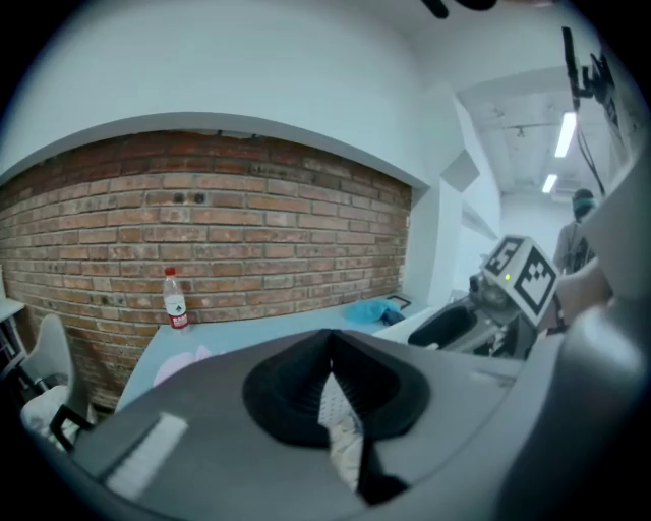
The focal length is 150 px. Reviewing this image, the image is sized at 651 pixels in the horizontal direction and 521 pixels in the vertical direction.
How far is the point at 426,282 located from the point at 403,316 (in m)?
0.357

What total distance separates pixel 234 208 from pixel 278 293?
1.159 feet

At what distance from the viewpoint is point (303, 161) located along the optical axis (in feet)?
1.781

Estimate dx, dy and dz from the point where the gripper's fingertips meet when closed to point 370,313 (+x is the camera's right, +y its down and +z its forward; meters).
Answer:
(0.172, 0.192, 0.485)

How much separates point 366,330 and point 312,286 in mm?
282

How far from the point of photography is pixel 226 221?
454 mm

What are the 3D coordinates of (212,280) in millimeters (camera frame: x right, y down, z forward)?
(-398, 90, 456)

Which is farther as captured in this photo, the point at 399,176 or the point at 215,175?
the point at 399,176

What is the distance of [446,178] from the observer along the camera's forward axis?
2.398 ft

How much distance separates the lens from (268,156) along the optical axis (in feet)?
1.570

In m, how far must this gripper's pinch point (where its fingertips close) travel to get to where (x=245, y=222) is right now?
0.500

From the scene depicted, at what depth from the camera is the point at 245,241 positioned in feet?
1.628

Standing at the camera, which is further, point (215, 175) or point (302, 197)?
point (302, 197)

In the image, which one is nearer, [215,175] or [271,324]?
[215,175]

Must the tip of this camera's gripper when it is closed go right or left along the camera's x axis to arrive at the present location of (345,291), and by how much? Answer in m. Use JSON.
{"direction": "right", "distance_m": 0.082}

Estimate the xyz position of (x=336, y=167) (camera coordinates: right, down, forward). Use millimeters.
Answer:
(40, -377, 612)

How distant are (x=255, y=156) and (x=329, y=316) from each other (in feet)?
2.250

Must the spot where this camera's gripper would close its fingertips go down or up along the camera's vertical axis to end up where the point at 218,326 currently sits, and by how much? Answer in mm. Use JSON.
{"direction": "down", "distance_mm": 209}

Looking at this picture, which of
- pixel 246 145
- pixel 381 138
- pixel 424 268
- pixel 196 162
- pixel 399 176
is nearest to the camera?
pixel 196 162

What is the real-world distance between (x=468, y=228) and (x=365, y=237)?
199.7 centimetres

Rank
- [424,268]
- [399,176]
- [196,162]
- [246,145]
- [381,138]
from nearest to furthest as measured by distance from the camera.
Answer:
[196,162] < [246,145] < [381,138] < [399,176] < [424,268]

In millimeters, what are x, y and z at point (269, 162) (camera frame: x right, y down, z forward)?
(-209, -332, 486)

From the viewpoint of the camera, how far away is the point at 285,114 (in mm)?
355

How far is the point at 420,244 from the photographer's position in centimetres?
85.0

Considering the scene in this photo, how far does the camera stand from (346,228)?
0.684m

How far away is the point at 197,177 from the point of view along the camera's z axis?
0.383m

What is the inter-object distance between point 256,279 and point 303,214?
30.4 cm
